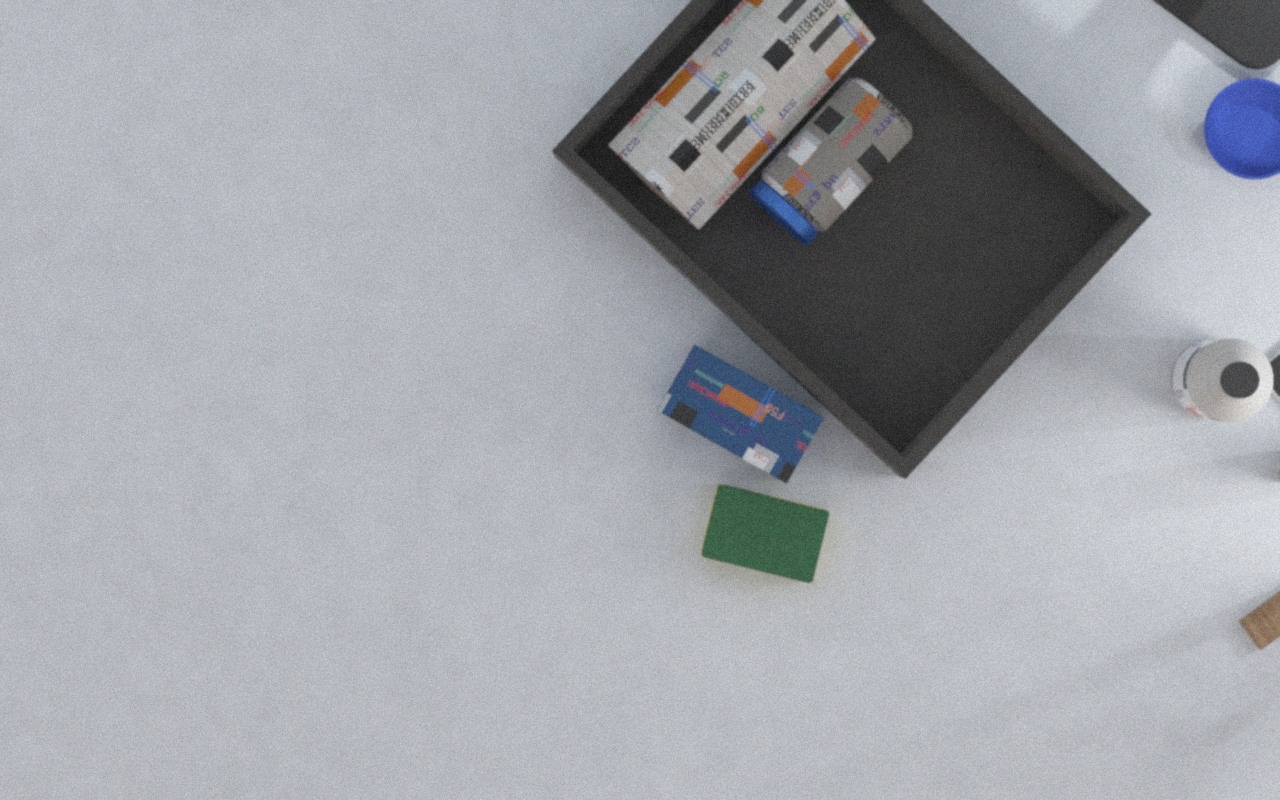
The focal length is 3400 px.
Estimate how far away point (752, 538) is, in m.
2.86
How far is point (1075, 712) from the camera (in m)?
2.90
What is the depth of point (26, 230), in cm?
289.3
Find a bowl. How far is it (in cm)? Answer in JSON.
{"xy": [1245, 128], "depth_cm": 288.8}
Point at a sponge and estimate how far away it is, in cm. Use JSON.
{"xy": [764, 533], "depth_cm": 286.0}
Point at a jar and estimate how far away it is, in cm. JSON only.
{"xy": [831, 160], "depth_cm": 281.7}
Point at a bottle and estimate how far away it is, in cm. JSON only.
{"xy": [1221, 380], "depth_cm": 275.0}
